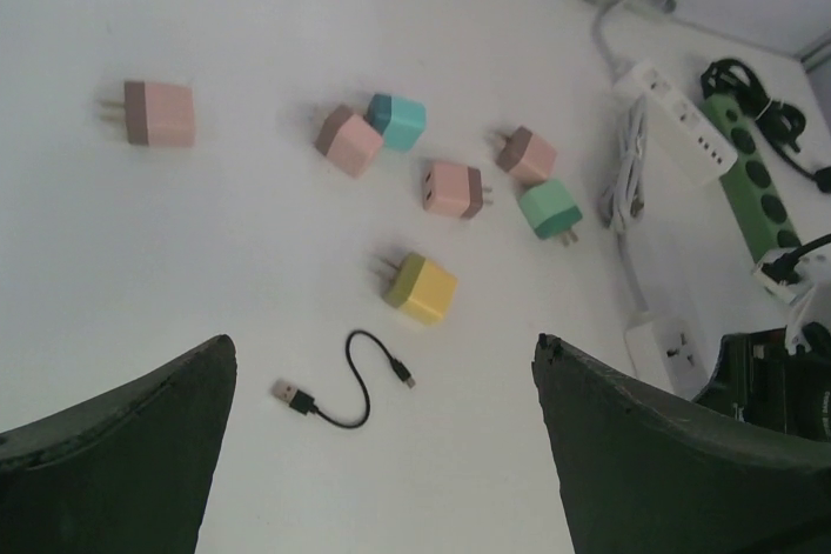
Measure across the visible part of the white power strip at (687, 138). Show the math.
Physical span ~ 15.6 cm
Edge pixels: (627, 73), (721, 175)
Span in the image = sqrt((721 - 627)**2 + (175 - 73)**2) = 139 px
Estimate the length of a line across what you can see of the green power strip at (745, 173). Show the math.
Physical span ~ 5.1 cm
Edge pixels: (722, 184), (765, 166)
Span in the image = sqrt((765 - 722)**2 + (184 - 166)**2) = 47 px
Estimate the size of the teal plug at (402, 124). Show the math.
Physical span ~ 5.0 cm
Edge pixels: (366, 114), (424, 131)
Span in the image = sqrt((424 - 366)**2 + (131 - 114)**2) = 60 px
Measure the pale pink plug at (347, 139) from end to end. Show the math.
Physical span ~ 4.8 cm
Edge pixels: (324, 121), (373, 160)
Span in the image = sqrt((373 - 324)**2 + (160 - 121)**2) = 63 px
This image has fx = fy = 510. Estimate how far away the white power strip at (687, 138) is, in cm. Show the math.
Distance from the camera = focal length * physical span / span in the image = 510 * 15.6 / 139 = 57.2 cm
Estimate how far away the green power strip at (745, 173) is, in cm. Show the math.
Distance from the camera = focal length * physical span / span in the image = 510 * 5.1 / 47 = 55.3 cm
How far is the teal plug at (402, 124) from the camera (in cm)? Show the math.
Distance from the camera = focal length * physical span / span in the image = 510 * 5.0 / 60 = 42.5 cm
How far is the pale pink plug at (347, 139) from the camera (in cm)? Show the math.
Distance from the camera = focal length * physical span / span in the image = 510 * 4.8 / 63 = 38.9 cm
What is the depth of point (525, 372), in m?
0.419
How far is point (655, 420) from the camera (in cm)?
8.3
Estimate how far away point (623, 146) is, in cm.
53.6
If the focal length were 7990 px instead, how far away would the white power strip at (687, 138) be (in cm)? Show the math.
Distance from the camera = focal length * physical span / span in the image = 7990 * 15.6 / 139 = 896.7 cm
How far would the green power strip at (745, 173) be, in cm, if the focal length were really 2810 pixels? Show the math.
Distance from the camera = focal length * physical span / span in the image = 2810 * 5.1 / 47 = 304.9 cm
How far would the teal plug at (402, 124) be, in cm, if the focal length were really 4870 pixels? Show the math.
Distance from the camera = focal length * physical span / span in the image = 4870 * 5.0 / 60 = 405.8 cm
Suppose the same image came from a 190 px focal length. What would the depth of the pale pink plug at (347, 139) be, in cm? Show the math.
Distance from the camera = focal length * physical span / span in the image = 190 * 4.8 / 63 = 14.5 cm
